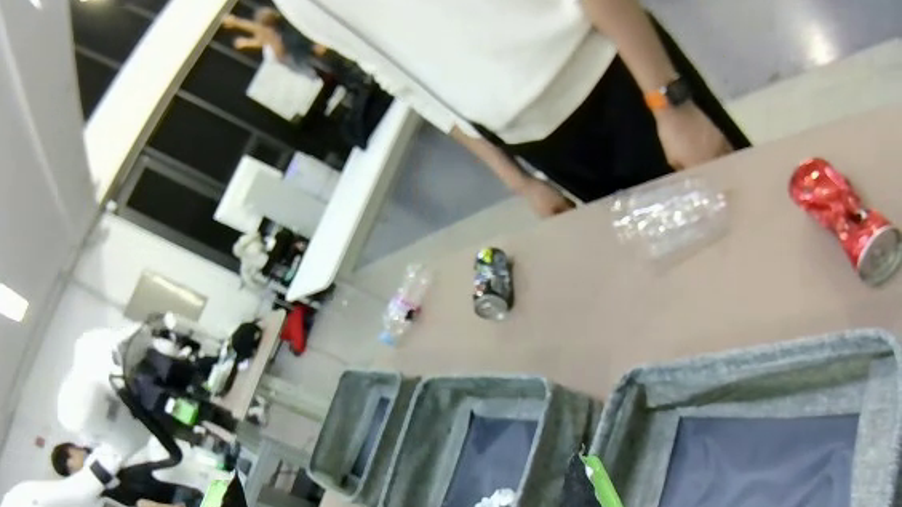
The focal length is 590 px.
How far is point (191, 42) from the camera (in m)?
4.69
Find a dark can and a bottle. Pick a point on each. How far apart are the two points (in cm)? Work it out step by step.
Dark can: at (494, 288), depth: about 85.7 cm
Bottle: at (407, 304), depth: about 115.4 cm
Gap in the image plane: about 12.0 cm
Depth gap = 115.4 - 85.7 = 29.7 cm
Total distance = sqrt(gap in the image plane^2 + depth gap^2) = sqrt(12.0^2 + 29.7^2) = 32.0 cm
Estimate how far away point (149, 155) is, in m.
5.62
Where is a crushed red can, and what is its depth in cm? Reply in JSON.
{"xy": [872, 242], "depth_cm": 32.2}
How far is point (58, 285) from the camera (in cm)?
549.3
